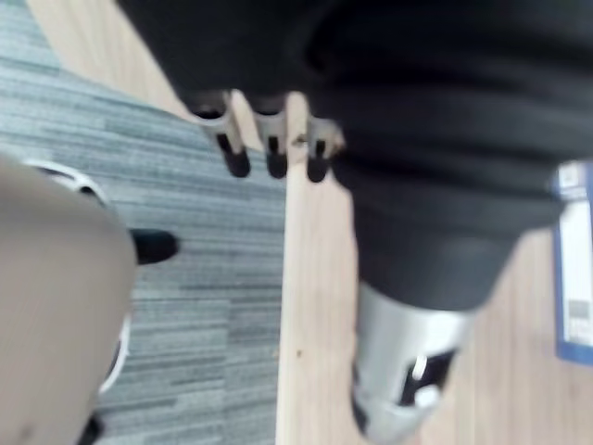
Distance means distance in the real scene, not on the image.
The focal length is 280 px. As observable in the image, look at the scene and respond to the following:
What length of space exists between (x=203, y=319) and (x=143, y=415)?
19.3cm

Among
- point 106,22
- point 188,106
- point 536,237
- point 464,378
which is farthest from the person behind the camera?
point 106,22

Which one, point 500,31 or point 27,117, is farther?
point 27,117

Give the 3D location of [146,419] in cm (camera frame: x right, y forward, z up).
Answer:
(-29.0, 51.5, -35.1)

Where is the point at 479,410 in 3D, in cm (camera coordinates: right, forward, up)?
(14.7, 23.4, -15.2)

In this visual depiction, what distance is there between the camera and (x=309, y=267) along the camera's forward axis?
0.603 meters

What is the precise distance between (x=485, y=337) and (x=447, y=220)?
23.9cm

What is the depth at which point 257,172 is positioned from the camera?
62.9 cm

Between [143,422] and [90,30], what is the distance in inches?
24.59

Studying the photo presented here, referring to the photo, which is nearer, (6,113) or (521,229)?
(521,229)

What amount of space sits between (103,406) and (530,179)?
2.206 ft

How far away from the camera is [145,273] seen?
1.738ft

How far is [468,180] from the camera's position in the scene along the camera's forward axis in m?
0.039

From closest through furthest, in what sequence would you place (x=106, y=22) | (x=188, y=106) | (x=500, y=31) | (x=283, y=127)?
(x=500, y=31)
(x=188, y=106)
(x=283, y=127)
(x=106, y=22)

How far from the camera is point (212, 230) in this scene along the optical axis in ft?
1.915

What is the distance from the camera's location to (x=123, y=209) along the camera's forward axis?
1.713ft

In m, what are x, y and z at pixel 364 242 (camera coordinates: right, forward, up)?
(0.020, 0.093, -0.004)

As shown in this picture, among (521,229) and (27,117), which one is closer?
(521,229)

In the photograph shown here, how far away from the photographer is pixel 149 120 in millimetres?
549

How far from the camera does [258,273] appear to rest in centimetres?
61.7

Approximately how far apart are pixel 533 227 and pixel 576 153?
0.131ft

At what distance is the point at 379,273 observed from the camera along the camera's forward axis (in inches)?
3.74

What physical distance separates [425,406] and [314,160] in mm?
109
